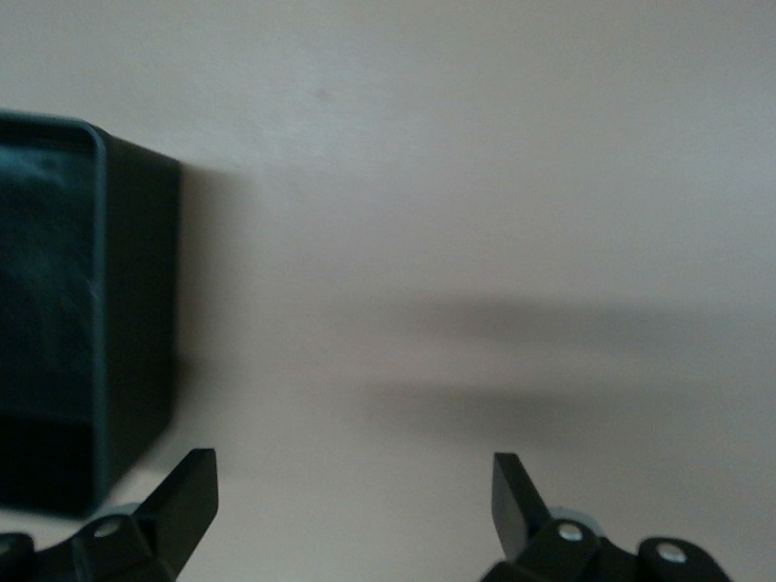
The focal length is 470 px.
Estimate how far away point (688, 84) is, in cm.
30.9
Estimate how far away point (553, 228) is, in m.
0.330
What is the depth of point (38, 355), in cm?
36.5
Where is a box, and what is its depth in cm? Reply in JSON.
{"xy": [73, 304], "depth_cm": 35.6}
